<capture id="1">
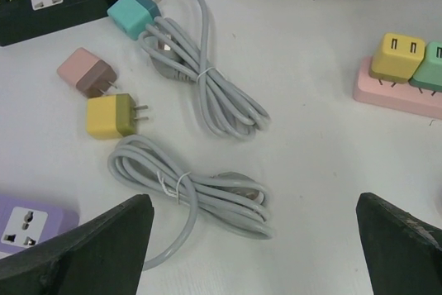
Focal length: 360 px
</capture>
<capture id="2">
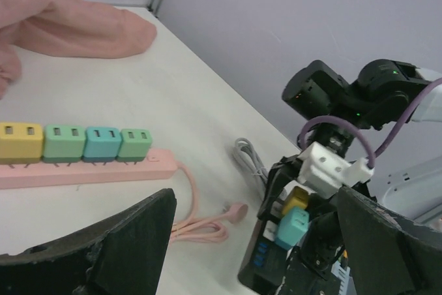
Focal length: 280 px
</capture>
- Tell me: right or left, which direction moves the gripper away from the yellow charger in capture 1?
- Left
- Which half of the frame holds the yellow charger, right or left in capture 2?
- Left
